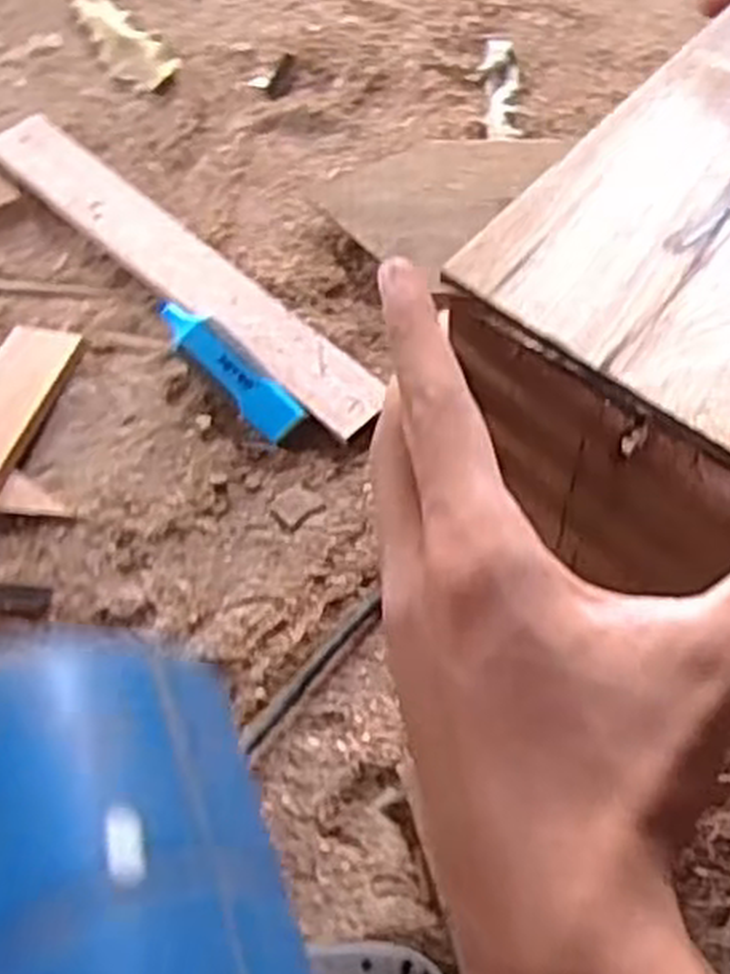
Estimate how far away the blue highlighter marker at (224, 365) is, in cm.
53.6
